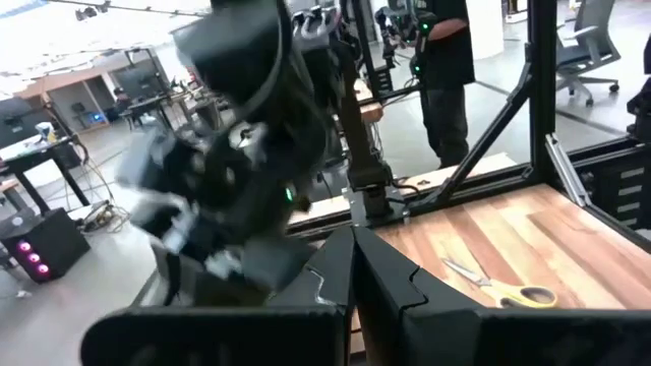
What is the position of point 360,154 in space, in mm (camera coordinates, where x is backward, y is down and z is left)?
(-667, -64, -66)

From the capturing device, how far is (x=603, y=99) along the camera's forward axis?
301.8 centimetres

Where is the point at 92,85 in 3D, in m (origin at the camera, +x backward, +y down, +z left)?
(-4.731, -1.467, 3.427)

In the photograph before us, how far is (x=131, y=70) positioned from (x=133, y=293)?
3.69 meters

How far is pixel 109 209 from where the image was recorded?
12.557 ft

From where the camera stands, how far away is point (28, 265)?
9.492 ft

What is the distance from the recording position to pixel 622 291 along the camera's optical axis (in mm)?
443

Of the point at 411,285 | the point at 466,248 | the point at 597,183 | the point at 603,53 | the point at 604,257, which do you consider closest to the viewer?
the point at 411,285

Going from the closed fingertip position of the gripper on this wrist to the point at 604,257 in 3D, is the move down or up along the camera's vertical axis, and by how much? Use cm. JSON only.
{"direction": "down", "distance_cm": 9.1}

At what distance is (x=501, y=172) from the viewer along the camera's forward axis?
0.76 meters

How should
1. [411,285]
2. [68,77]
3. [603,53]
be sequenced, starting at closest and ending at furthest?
[411,285] < [603,53] < [68,77]

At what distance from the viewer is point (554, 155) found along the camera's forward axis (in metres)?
0.65

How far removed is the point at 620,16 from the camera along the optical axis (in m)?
4.37

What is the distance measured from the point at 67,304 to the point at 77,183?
2161 millimetres

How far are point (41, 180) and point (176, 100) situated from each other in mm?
1980

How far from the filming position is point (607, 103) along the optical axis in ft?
9.55

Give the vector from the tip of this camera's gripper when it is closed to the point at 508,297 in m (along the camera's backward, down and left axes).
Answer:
(-0.377, 0.147, -0.260)

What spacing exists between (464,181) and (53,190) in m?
5.04

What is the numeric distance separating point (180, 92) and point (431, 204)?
16.640 feet

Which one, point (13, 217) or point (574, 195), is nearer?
point (574, 195)

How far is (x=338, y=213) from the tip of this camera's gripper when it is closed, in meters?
0.71

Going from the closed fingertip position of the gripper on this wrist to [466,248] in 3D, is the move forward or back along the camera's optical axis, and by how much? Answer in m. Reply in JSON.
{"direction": "forward", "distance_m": 0.495}

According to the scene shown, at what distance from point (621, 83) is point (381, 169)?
3.88 metres

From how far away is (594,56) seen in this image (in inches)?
115.15

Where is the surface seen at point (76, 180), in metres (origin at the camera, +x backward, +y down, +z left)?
(-4.148, -0.069, 3.211)

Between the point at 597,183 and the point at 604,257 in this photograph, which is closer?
the point at 604,257

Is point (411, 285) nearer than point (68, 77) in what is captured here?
Yes
